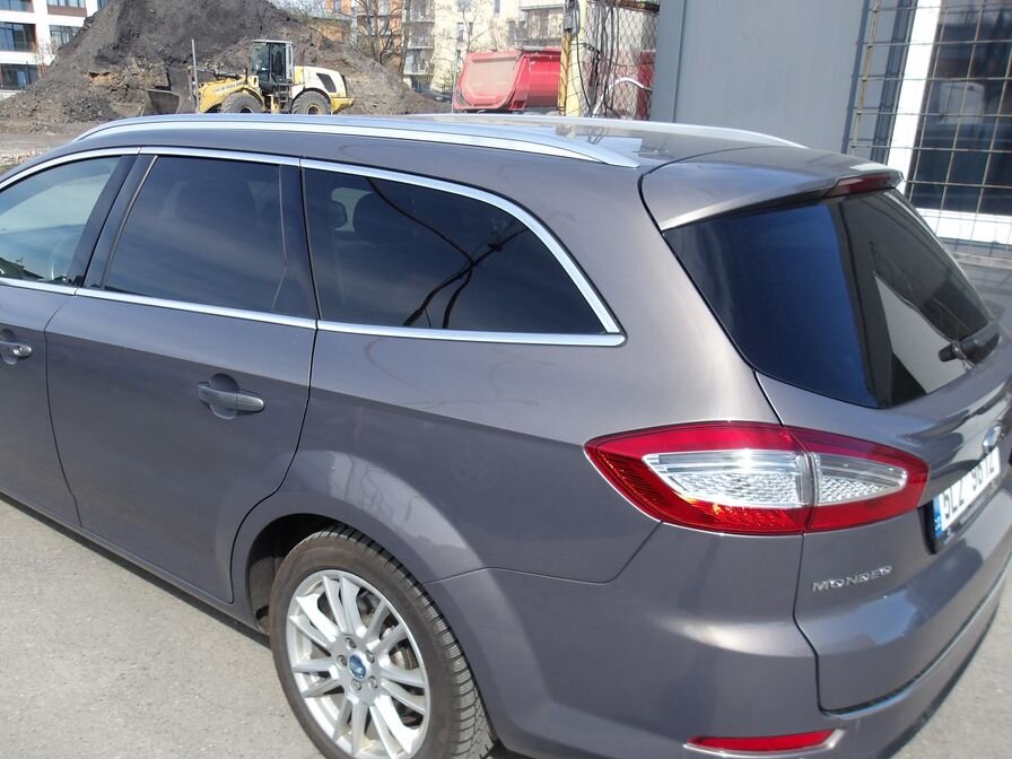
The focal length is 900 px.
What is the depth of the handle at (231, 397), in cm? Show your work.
Endpoints: (198, 393), (264, 408)
True size ≈ 15.7 cm
Size in pixels = √((264 − 198)² + (408 − 393)²) = 68 px
Distance = focal length × true size / size in pixels = 900 × 15.7 / 68 = 207.8 cm
